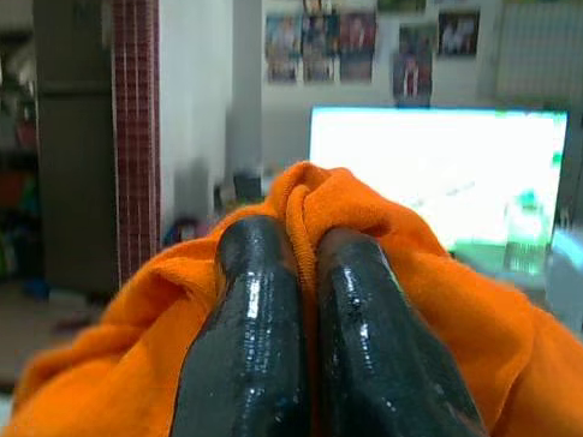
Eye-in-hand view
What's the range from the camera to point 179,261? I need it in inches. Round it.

4 inches

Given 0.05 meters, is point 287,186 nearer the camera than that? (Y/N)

N

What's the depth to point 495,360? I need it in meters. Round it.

0.09 meters

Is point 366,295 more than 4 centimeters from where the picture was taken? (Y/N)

Y

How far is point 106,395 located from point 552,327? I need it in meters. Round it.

0.09 meters

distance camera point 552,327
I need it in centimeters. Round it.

11 centimeters

